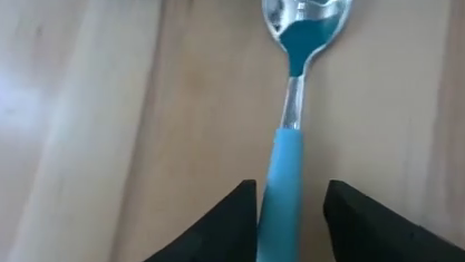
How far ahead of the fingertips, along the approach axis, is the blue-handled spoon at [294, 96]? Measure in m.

0.011 meters

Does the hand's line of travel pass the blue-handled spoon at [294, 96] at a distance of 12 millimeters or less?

no

